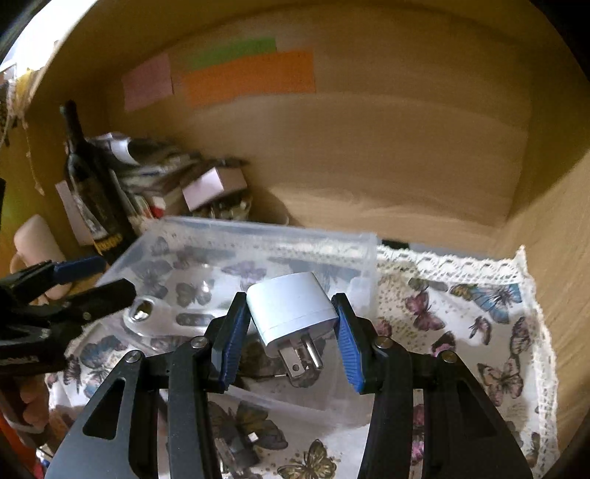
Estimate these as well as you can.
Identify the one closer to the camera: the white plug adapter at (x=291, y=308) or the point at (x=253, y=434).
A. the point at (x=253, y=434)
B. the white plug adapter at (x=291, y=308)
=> B.
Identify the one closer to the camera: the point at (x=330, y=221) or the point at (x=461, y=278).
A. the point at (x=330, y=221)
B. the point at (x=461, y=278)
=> B.
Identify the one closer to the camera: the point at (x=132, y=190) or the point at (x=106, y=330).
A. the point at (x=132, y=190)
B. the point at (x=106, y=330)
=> B.
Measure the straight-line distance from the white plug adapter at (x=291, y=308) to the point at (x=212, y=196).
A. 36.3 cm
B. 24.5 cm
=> B.
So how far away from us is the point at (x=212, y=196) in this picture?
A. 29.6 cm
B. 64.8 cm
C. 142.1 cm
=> A.
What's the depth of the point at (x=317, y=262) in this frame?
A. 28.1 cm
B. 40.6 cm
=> A.
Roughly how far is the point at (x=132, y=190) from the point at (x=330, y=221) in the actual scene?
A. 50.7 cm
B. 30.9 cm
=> B.
